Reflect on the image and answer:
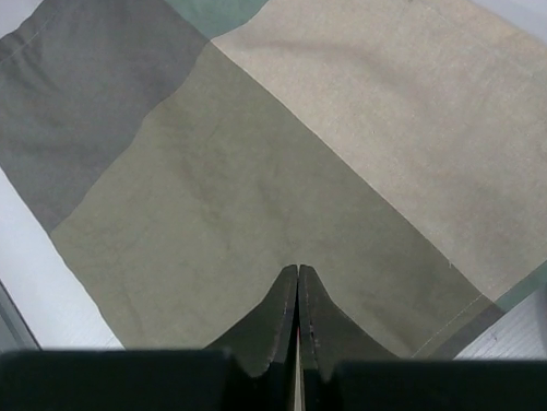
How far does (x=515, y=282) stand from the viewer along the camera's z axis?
0.291 metres

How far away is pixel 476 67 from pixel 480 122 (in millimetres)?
42

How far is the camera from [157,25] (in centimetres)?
42.6

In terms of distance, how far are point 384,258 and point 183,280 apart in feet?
0.588

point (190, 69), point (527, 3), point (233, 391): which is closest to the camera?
point (233, 391)

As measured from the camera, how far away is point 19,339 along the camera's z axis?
1.482ft

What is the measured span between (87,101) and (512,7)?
15.64 inches

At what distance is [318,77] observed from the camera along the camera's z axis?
0.361 metres

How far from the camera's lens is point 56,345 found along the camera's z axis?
43.5 cm

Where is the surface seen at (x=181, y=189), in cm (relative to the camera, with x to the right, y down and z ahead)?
(-8.3, -1.4, 39.5)

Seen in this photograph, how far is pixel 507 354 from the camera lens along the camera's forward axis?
0.945 ft

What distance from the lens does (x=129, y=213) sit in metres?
0.414

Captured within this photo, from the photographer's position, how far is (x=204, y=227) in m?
0.382

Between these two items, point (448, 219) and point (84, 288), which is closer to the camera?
point (448, 219)

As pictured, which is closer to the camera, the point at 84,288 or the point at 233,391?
the point at 233,391

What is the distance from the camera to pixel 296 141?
1.195 feet

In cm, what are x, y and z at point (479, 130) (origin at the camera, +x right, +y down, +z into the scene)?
(15.0, -5.5, 30.3)

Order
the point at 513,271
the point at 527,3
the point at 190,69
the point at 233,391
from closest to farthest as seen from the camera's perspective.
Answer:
the point at 233,391, the point at 513,271, the point at 527,3, the point at 190,69

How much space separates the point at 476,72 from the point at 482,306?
0.561 ft

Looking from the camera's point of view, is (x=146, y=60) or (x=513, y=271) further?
(x=146, y=60)

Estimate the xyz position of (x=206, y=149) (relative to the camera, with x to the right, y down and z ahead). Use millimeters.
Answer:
(-59, -50, 392)

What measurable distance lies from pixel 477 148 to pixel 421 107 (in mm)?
52

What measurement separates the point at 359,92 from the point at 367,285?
0.509 feet
